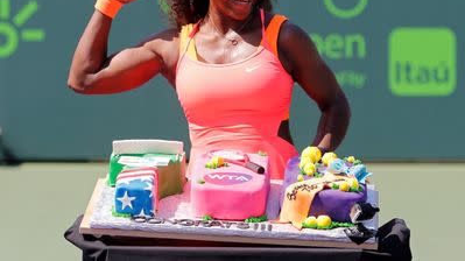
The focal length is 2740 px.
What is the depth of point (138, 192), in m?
7.14
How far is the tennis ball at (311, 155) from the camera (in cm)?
759.0
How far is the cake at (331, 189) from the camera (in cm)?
720.7
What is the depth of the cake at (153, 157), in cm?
781.6
